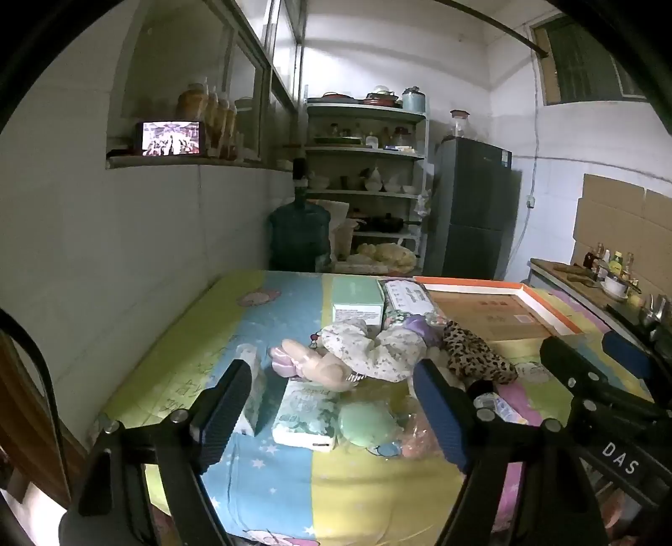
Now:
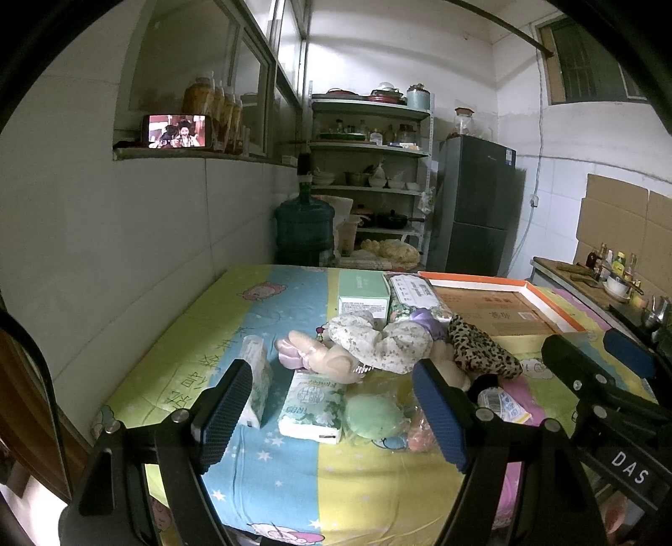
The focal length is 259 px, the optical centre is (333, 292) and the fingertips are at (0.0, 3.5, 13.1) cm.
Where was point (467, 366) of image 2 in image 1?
[461, 373]
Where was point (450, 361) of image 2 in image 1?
[444, 368]
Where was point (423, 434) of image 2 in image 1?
[416, 441]
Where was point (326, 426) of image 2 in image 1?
[320, 434]
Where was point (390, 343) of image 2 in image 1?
[383, 351]
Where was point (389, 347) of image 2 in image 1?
[382, 355]
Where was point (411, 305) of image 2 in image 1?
[405, 311]
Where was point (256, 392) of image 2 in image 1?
[250, 400]
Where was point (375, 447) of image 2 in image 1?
[369, 454]
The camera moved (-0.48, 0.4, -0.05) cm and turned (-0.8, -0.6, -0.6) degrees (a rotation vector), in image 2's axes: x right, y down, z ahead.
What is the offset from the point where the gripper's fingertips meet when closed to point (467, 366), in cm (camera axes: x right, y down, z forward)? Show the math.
Same point in image 1: (461, 373)
Lens distortion: too large to triangulate
Estimated depth: about 21.9 cm
Right of the camera: about 12.9 cm
Down from the camera: about 7.1 cm
Offset = (right, down, depth) - fingertips = (12.9, 7.1, 21.9) - (0.0, 3.5, 13.1) = (12.9, 3.6, 8.8) cm
Is that point where the fingertips would close? no
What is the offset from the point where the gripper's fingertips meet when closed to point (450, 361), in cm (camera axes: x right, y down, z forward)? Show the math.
Same point in image 1: (444, 368)
Lens distortion: too large to triangulate
Estimated depth: about 22.8 cm
Right of the camera: about 11.3 cm
Down from the camera: about 6.7 cm
Offset = (right, down, depth) - fingertips = (11.3, 6.7, 22.8) - (0.0, 3.5, 13.1) = (11.3, 3.2, 9.7) cm
Is that point where the fingertips would close? no
